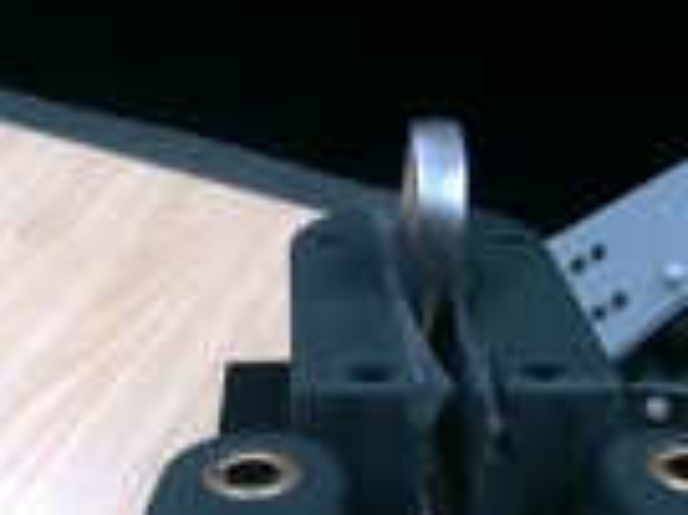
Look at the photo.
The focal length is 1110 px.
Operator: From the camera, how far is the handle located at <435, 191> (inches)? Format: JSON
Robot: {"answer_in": 4.0}
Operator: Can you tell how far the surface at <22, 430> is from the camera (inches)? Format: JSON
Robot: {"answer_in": 16.5}
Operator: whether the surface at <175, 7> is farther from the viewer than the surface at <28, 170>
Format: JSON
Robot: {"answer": true}
